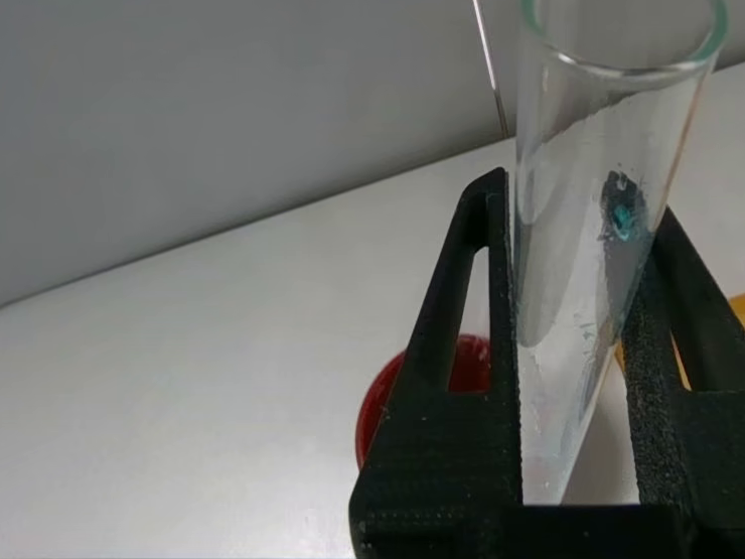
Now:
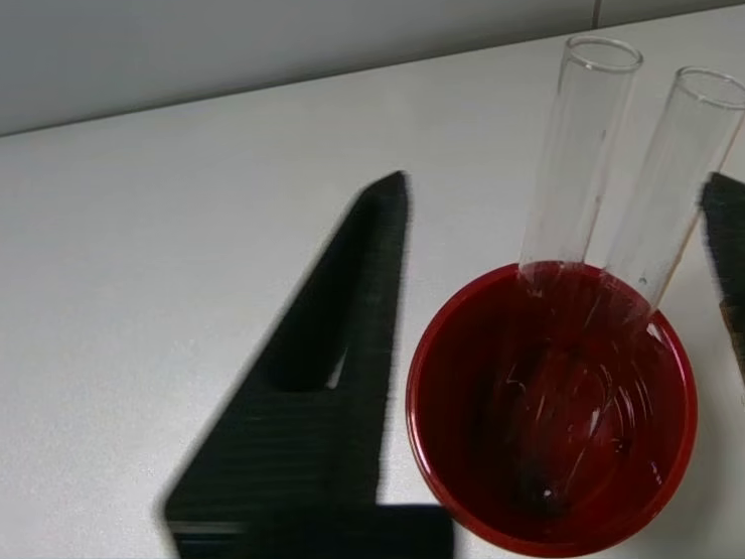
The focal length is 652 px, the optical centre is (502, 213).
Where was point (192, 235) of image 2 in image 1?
[207, 347]
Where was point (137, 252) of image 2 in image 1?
[166, 366]
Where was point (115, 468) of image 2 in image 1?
[164, 537]
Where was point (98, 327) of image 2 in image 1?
[141, 429]
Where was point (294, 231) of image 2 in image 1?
[284, 333]
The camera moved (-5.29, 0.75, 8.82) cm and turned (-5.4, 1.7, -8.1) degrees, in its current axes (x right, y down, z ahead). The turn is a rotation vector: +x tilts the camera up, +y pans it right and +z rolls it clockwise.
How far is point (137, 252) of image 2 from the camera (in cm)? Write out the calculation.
Match in image 1: (166, 366)
Lens distortion: small
With the camera's turn undone = (166, 366) rotated by (5.4, -1.7, 8.1) degrees = (132, 255)
Disparity in x = 132 - 137 = -5 px, too small to triangulate
Depth ≈ 30.9 cm
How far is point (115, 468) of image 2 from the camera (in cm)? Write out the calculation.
Match in image 1: (164, 537)
Lens distortion: small
With the camera's turn undone = (164, 537) rotated by (5.4, -1.7, 8.1) degrees = (115, 418)
Disparity in y = 418 - 468 = -50 px
Pixels from centre = 418 - 213 = 205 px
Depth = (focal length × move down - pixels from centre × move ahead) / disparity = (652 × 0.75 - 205 × 8.82) / (-50) = (489 - 1808.1) / (-50) = -1319.1 / (-50) = 26.4 cm
